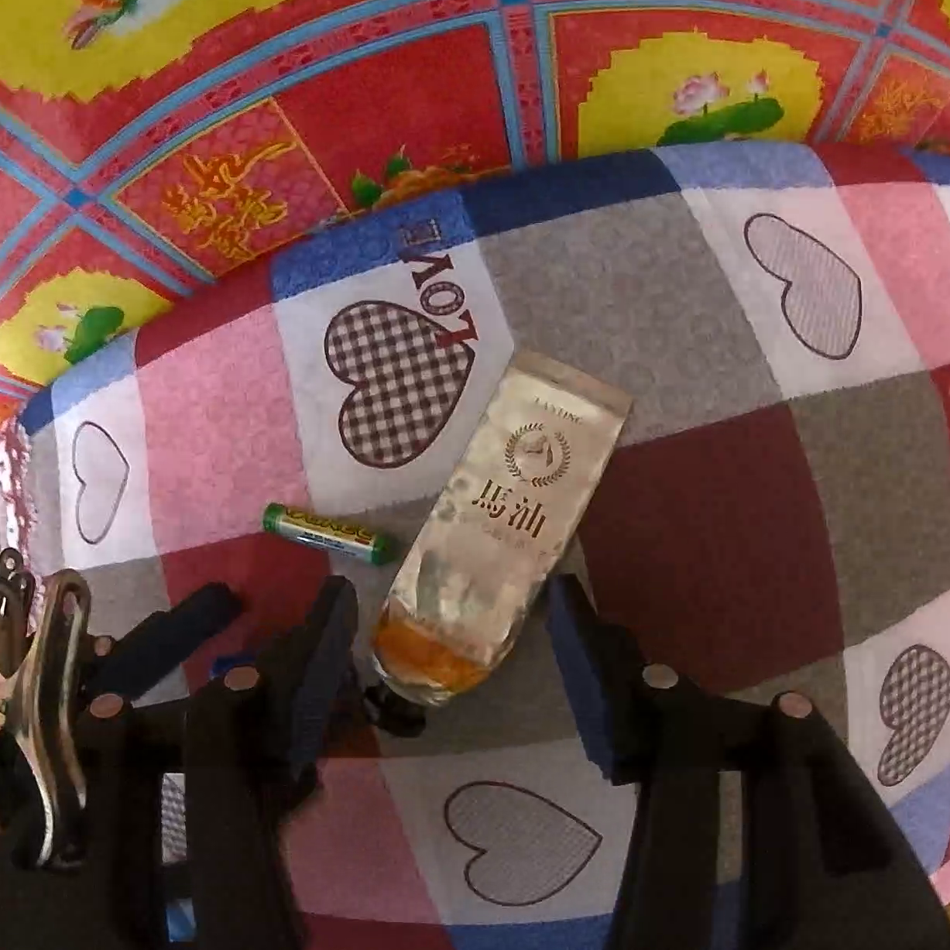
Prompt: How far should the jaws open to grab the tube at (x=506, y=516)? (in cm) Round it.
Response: 4 cm wide.

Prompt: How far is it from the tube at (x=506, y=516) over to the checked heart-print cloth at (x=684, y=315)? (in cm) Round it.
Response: approx 8 cm

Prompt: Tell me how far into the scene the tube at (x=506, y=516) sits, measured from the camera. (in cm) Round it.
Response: Looks like 13 cm.

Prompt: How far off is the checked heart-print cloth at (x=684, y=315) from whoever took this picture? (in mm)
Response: Looks like 130 mm.

